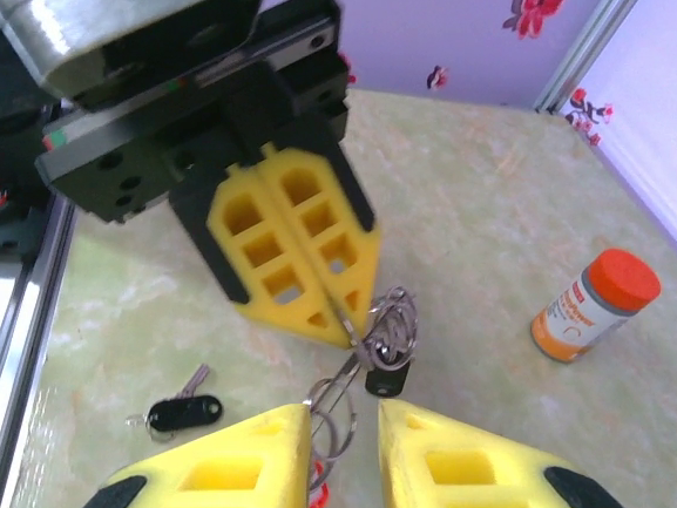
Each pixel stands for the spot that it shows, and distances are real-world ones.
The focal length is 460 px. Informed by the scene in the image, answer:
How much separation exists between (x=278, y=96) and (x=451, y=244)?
393 mm

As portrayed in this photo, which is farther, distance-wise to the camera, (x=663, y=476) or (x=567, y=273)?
(x=567, y=273)

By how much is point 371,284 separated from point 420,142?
50.6cm

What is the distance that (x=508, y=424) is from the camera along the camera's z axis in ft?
1.231

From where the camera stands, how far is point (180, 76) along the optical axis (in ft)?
0.419

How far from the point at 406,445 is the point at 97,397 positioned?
30.3cm

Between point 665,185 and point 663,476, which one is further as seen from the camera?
point 665,185

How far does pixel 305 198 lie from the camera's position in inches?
5.70

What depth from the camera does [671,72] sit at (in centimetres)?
63.5

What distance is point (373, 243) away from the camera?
5.52 inches

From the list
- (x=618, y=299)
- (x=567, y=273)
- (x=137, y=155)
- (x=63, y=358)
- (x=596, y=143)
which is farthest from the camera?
(x=596, y=143)

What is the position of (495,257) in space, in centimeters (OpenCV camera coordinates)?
(17.2, 0.4, 50.1)

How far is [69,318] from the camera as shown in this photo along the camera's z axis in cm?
33.9

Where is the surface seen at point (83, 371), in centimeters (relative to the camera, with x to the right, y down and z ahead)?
(-17.8, 8.2, 31.8)

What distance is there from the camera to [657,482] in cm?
37.6

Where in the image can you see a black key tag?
[388,380]

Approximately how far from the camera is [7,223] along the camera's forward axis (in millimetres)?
368

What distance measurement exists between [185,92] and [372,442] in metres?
0.288
